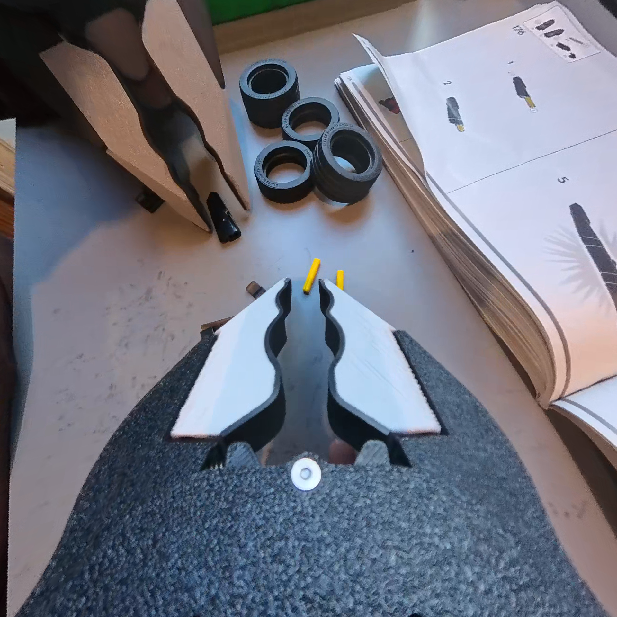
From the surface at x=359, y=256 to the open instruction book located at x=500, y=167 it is 3.8 inches.
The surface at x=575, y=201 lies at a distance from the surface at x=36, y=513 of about 13.2 inches.
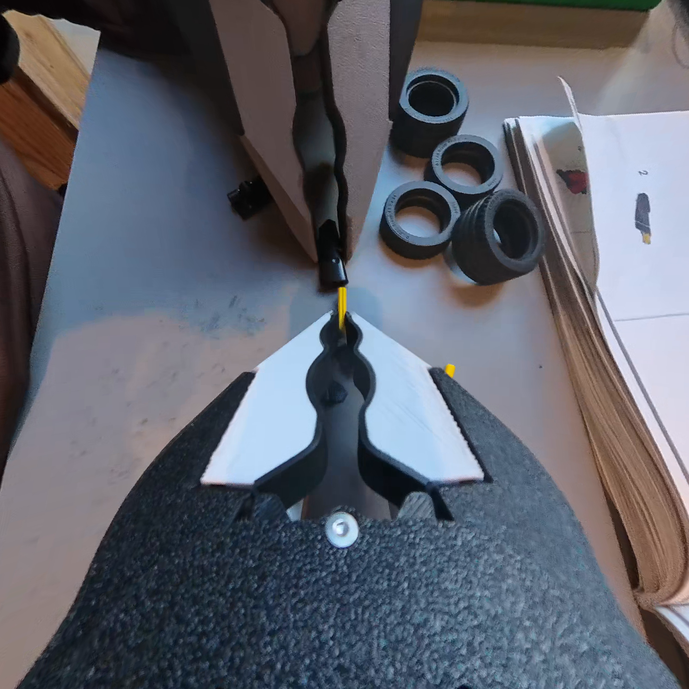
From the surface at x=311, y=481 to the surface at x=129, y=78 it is 10.9 inches.
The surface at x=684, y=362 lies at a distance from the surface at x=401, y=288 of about 5.1 inches.
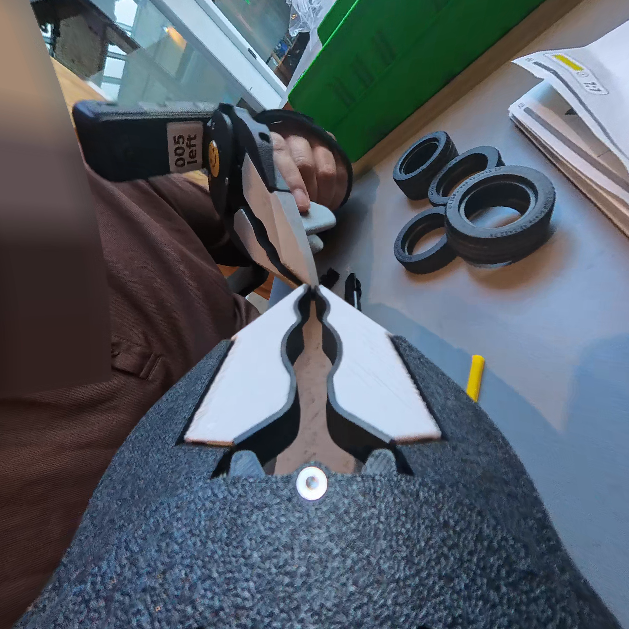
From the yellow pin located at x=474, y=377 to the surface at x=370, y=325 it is 2.3 inches.
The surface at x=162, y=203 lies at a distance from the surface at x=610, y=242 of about 14.9 inches.
